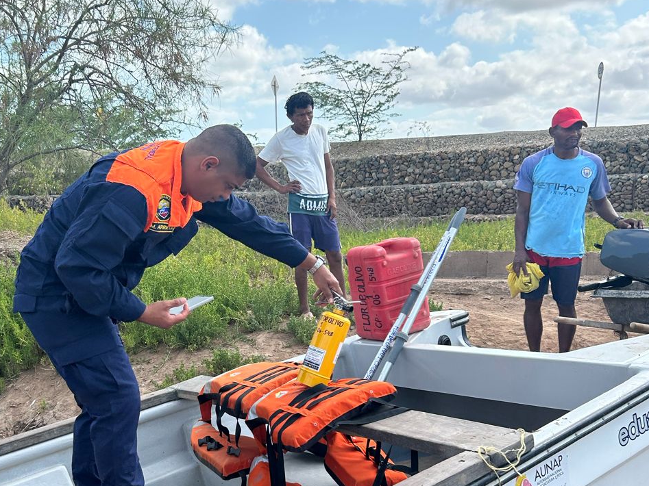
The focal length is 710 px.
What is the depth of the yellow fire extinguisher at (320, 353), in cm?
273.4
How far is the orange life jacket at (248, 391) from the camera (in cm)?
282.4
